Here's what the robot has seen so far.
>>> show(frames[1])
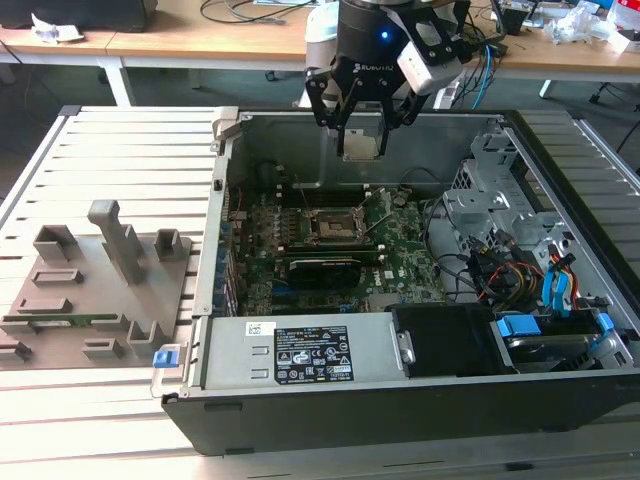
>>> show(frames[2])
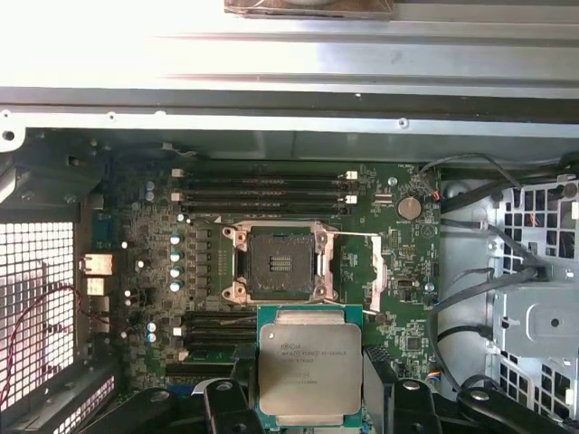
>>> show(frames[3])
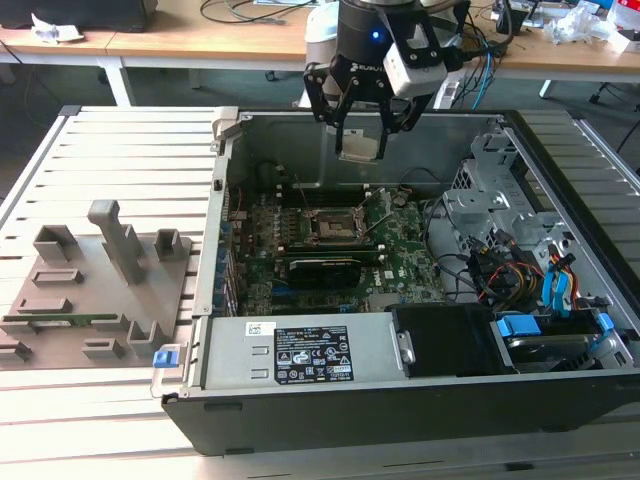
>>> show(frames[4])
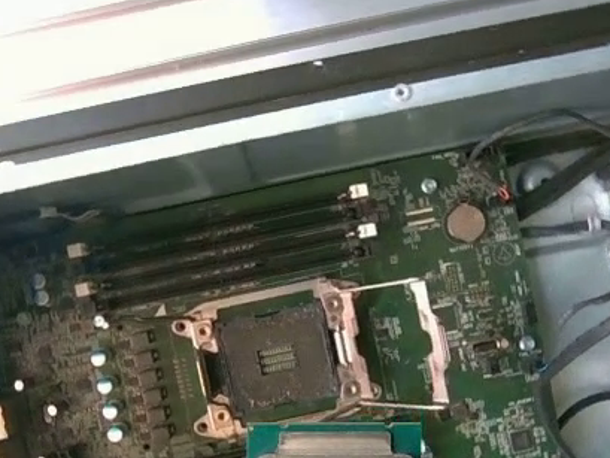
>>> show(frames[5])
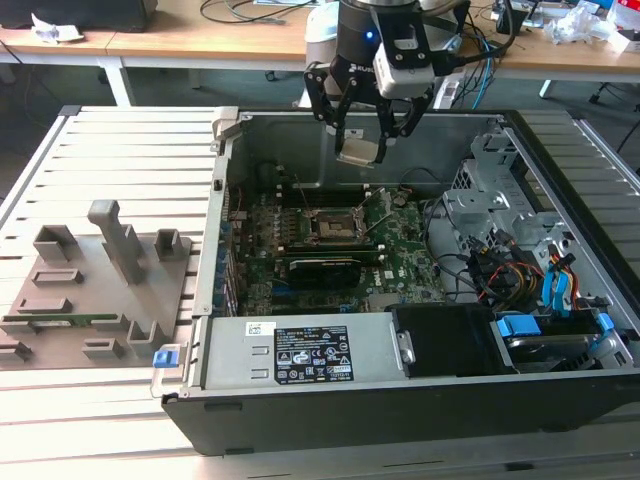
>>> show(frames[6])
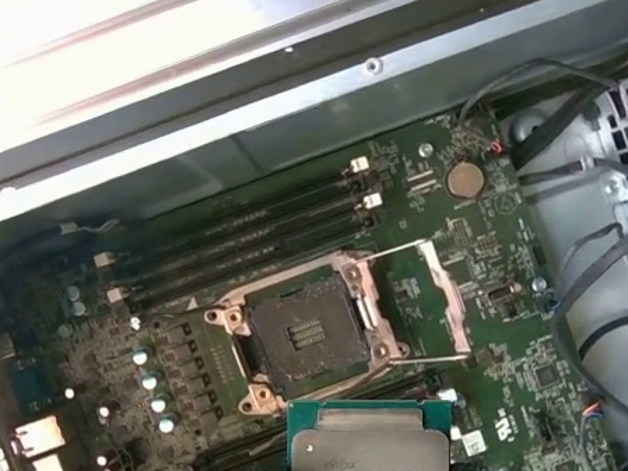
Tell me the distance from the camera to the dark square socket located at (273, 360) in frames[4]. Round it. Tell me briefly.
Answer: Roughly 31 cm.
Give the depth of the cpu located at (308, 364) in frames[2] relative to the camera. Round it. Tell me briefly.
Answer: Around 14 cm.
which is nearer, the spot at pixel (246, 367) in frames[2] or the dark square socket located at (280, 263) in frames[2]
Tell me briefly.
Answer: Looks like the spot at pixel (246, 367) in frames[2].
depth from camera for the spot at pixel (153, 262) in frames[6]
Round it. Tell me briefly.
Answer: Its depth is about 32 cm.
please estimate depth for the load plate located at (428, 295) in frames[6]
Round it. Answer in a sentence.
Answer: The load plate located at (428, 295) in frames[6] sits about 32 cm away.
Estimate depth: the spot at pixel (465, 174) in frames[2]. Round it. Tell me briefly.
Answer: It's roughly 34 cm from the lens.
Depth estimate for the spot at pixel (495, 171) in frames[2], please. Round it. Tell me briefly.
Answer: Roughly 34 cm from the viewpoint.
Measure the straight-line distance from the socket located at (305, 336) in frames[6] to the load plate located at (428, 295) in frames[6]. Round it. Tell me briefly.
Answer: My estimate is 7 cm.
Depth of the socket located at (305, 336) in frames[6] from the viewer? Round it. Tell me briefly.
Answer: It's about 31 cm away.
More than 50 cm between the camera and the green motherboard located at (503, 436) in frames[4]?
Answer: Nope
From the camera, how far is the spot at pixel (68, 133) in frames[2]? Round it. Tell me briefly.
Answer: It's about 22 cm away.
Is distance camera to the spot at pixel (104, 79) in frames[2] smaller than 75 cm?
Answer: Yep
